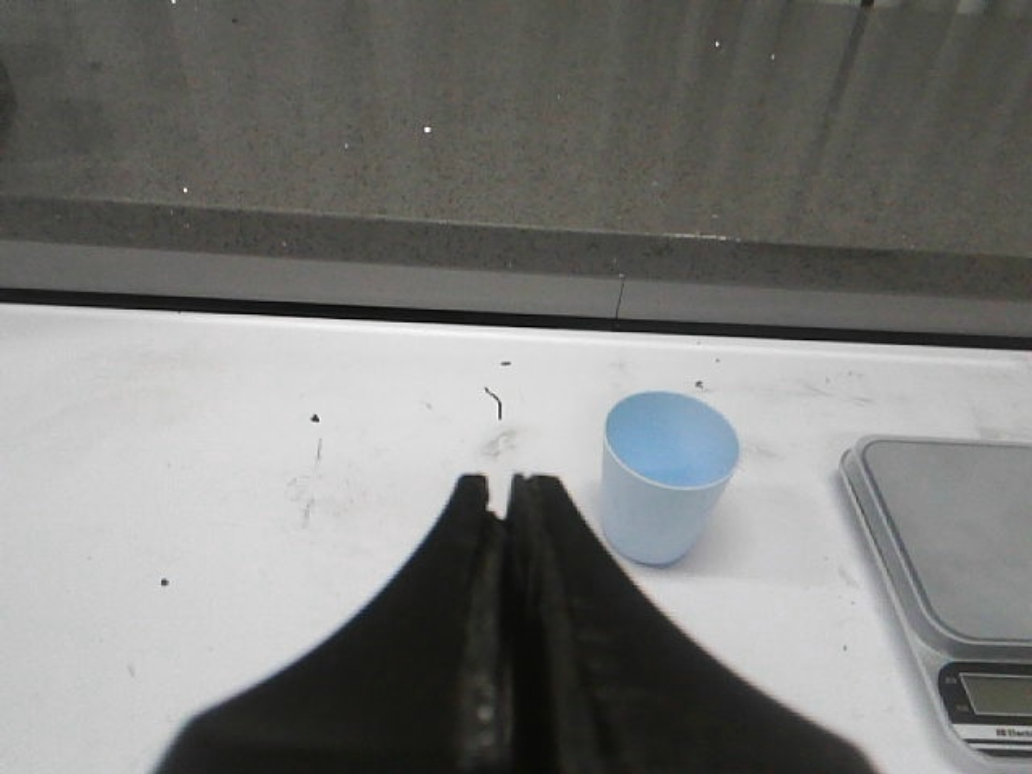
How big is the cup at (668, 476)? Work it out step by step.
Actual size ≈ 9.9 cm
Edge pixels: (663, 563), (674, 393)
Size in pixels = √((674 − 663)² + (563 − 393)²) = 170 px
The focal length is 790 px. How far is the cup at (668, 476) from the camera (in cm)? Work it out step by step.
Distance from the camera = focal length × actual size ÷ size in pixels = 790 × 9.9 ÷ 170 = 46.0 cm
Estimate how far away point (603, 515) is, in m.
0.473
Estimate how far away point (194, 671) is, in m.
0.399
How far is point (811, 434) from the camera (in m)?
0.563
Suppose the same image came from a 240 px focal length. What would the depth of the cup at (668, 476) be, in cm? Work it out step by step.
Distance from the camera = focal length × actual size ÷ size in pixels = 240 × 9.9 ÷ 170 = 14.0 cm
